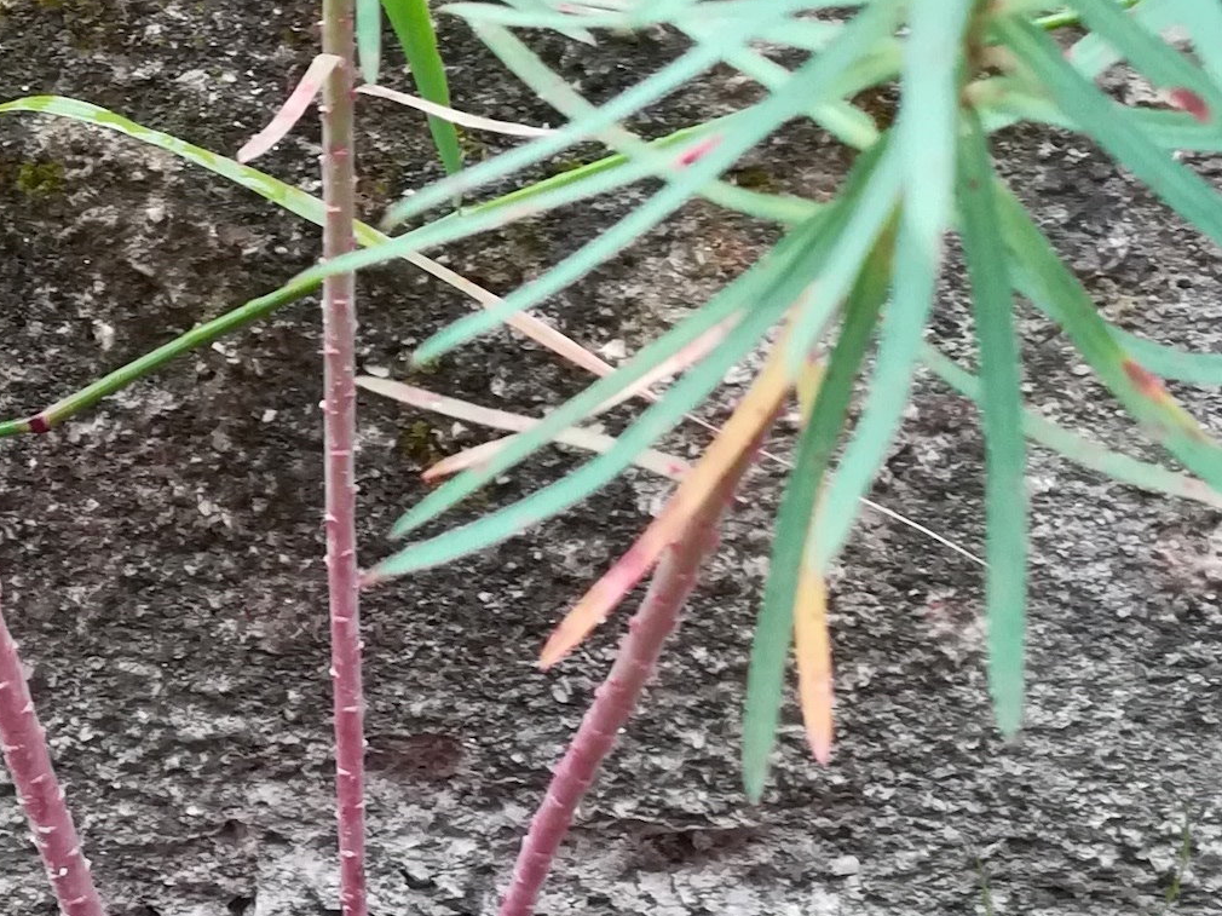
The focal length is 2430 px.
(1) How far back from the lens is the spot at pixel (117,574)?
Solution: approximately 367 millimetres
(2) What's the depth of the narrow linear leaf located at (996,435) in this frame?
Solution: approximately 179 millimetres
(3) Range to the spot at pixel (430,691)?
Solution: approximately 372 millimetres
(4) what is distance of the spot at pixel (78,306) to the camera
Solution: approximately 351 millimetres
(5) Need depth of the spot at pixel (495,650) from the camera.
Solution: approximately 367 millimetres
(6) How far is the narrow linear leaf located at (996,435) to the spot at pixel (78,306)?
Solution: approximately 192 millimetres
